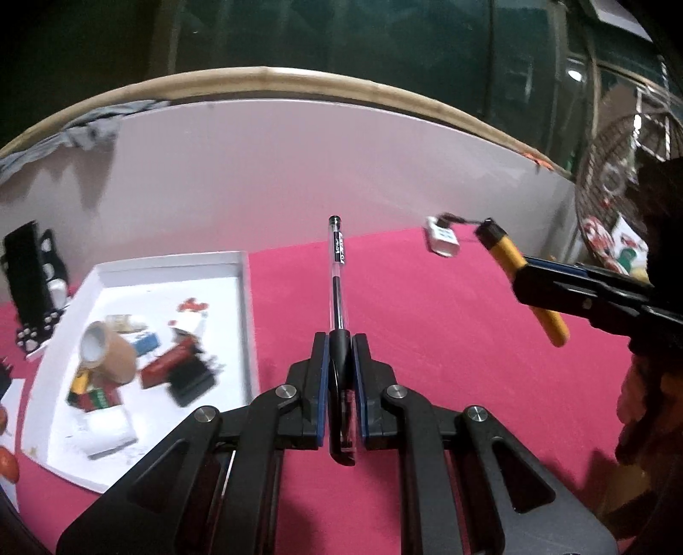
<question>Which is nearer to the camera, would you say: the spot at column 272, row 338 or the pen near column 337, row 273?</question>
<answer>The pen near column 337, row 273.</answer>
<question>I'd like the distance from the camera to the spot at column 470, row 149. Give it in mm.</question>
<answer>535 mm.</answer>
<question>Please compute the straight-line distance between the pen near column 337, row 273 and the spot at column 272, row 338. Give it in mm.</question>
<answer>168 mm.</answer>
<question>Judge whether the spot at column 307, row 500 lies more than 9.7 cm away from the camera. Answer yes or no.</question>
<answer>Yes.</answer>
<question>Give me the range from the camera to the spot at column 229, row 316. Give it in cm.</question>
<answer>29.8 cm.</answer>
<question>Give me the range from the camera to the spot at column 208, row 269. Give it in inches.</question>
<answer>13.6 in.</answer>
